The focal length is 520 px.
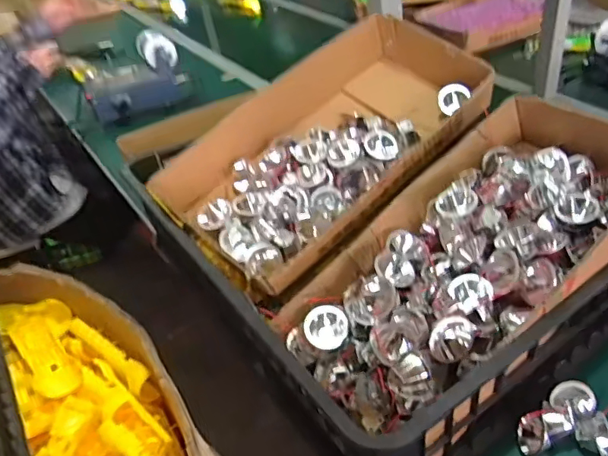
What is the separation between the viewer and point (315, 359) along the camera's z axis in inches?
21.77

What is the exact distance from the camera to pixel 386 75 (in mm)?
792

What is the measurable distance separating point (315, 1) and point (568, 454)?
2.02m

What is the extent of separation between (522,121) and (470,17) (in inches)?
41.82

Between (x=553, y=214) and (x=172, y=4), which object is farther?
(x=172, y=4)

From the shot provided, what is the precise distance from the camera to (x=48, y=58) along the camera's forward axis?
1255 mm

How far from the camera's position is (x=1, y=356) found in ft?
2.37

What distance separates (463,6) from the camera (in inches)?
60.90

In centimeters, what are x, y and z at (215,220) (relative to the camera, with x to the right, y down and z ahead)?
(-10.4, -0.7, 69.8)

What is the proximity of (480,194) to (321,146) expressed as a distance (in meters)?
0.25

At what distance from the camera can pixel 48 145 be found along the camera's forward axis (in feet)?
4.92

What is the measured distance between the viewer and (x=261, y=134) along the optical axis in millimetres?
770

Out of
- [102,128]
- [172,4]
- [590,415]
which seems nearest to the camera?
[590,415]

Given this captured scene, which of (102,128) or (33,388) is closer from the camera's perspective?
(33,388)

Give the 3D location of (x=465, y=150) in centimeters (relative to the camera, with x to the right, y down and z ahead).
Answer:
(20.0, -9.5, 60.8)

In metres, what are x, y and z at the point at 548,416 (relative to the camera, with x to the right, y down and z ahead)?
(0.242, 0.186, 0.464)

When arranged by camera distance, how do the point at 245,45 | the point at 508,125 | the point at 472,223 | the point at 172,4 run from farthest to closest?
1. the point at 245,45
2. the point at 172,4
3. the point at 508,125
4. the point at 472,223

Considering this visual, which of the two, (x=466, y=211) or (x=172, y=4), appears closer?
(x=466, y=211)

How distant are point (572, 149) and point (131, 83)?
3.173ft

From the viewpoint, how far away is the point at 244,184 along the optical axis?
0.72 meters

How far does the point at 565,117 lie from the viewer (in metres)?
0.56

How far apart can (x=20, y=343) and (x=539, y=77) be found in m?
1.05

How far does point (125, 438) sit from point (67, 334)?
216mm
